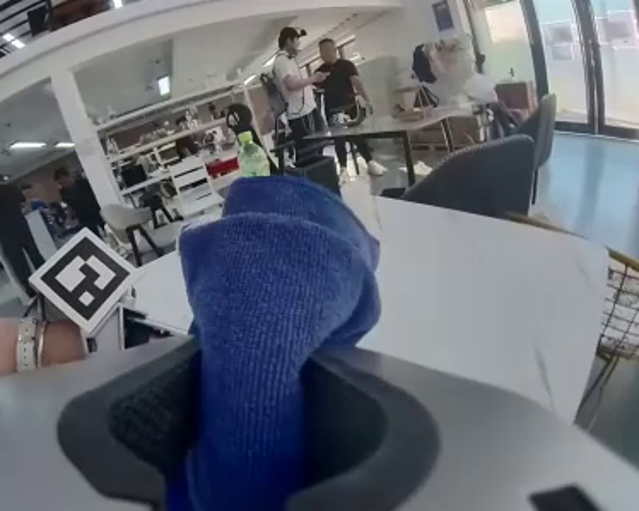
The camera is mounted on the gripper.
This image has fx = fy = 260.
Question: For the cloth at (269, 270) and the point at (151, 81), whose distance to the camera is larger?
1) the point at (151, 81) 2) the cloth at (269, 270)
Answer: 1

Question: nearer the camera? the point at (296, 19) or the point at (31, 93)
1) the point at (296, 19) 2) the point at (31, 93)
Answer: 2

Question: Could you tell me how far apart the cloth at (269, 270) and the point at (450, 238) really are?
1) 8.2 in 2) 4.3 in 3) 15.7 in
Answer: 3

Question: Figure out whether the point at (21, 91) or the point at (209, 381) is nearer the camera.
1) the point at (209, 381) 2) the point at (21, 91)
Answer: 1

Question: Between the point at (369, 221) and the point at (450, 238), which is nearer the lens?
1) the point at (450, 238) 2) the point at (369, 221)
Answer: 1

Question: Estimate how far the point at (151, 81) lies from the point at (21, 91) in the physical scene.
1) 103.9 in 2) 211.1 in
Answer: 1

